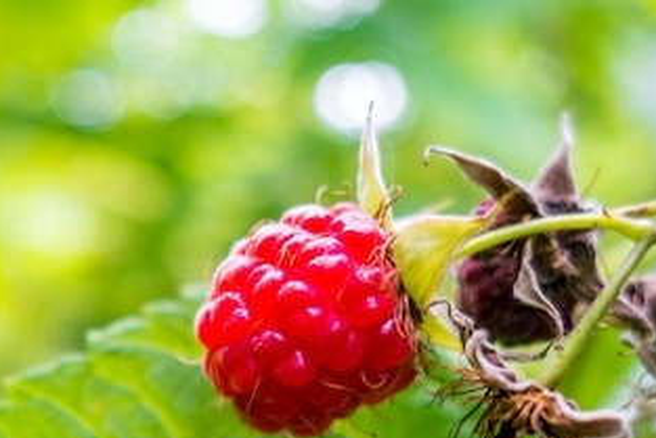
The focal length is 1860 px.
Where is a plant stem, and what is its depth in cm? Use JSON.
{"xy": [569, 225], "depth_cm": 12.5}
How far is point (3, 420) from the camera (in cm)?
14.2
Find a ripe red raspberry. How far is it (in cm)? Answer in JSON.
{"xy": [309, 321], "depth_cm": 13.0}
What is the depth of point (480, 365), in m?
0.125
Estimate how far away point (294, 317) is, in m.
0.131
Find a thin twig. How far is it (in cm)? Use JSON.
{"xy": [594, 317], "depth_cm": 12.2}
